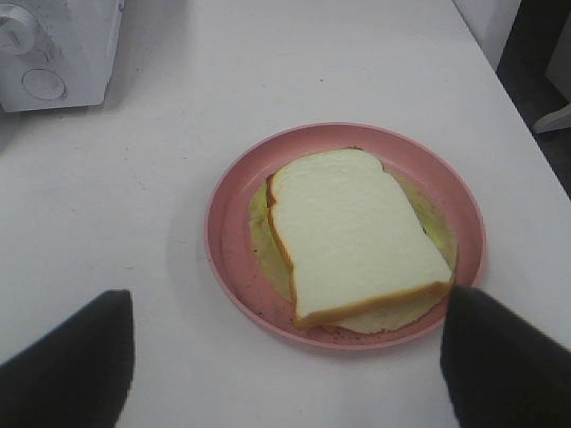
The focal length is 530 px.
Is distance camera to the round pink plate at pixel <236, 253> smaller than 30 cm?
no
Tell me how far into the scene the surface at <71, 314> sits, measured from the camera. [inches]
The surface at <71, 314> sits about 15.5 in away.
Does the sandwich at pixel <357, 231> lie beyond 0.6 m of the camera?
no
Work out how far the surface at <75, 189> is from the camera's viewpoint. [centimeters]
Roughly 46.6 cm.
